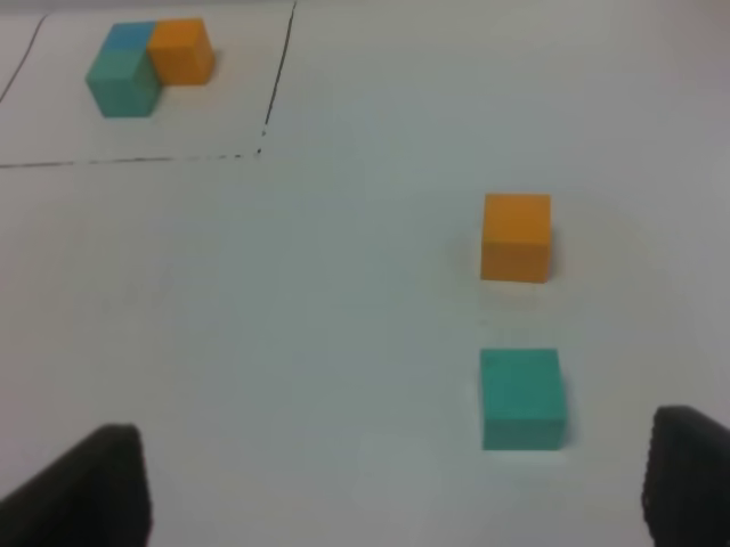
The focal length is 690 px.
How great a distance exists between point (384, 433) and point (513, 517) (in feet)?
0.26

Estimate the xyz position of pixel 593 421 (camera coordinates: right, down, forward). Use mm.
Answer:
(121, 79, 375)

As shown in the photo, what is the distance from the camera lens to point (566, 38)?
602 millimetres

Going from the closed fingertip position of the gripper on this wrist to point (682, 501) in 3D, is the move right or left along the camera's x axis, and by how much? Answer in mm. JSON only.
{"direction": "right", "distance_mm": 46}

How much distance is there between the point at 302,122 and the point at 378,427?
0.28 meters

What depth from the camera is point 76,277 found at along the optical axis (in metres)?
0.46

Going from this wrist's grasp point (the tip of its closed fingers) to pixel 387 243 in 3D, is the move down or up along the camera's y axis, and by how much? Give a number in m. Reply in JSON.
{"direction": "up", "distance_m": 0.051}

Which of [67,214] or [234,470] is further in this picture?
[67,214]

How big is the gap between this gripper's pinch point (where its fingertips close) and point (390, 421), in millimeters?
267

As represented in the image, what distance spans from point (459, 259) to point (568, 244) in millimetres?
72

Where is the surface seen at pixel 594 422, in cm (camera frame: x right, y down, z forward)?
(12.2, 7.9, 37.5)

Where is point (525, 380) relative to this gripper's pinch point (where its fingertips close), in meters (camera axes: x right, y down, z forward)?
(0.078, 0.024, 0.235)

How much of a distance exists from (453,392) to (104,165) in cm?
32.4

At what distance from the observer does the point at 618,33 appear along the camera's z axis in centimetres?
60.3

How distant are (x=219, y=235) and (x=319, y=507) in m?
0.21

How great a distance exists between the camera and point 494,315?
423 millimetres

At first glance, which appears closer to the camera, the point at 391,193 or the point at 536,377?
the point at 536,377

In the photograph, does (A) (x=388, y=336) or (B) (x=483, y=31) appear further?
(B) (x=483, y=31)

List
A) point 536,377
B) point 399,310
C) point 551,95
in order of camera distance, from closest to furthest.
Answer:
point 536,377
point 399,310
point 551,95

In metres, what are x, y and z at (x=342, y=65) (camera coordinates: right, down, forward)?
(-0.021, -0.180, 0.599)

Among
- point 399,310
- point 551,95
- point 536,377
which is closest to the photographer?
point 536,377

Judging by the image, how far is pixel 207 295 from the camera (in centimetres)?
44.7

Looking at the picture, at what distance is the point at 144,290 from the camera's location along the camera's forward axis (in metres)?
0.45

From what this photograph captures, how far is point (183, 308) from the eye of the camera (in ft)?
1.45

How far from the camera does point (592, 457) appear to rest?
36.2 centimetres

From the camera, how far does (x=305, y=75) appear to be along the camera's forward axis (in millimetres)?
593

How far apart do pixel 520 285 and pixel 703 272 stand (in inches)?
4.40
